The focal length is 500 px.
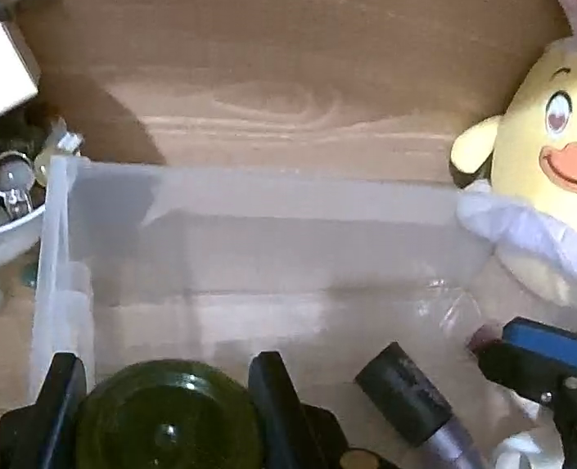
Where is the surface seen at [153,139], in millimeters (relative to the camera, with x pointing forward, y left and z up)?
(292, 80, 58)

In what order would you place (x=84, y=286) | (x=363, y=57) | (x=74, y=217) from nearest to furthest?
(x=74, y=217) → (x=84, y=286) → (x=363, y=57)

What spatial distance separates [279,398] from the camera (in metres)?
0.10

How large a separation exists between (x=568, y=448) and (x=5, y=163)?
9.75 inches

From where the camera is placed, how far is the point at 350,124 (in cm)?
33.9

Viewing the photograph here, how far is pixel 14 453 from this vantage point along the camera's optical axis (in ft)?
0.23

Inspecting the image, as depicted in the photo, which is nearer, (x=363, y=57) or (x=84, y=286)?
(x=84, y=286)

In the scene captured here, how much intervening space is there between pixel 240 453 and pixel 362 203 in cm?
16.2

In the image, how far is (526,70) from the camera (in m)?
0.36

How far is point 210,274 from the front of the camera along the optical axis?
9.65 inches

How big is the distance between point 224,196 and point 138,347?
7.9cm

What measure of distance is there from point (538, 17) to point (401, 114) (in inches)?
5.55

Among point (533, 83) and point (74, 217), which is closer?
point (74, 217)

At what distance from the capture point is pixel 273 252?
9.59 inches

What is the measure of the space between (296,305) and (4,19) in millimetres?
198

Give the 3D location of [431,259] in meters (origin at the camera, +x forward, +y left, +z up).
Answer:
(0.288, -0.085, -0.014)

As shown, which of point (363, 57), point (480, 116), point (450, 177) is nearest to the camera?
point (363, 57)

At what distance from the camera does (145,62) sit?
0.26 metres

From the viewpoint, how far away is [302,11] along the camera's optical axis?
0.27m

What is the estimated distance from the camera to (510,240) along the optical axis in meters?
0.29

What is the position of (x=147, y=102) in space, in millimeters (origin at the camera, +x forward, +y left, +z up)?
(275, 79, 77)

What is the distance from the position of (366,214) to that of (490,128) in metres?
0.18

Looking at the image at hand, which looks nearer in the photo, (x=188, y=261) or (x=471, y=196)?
(x=188, y=261)
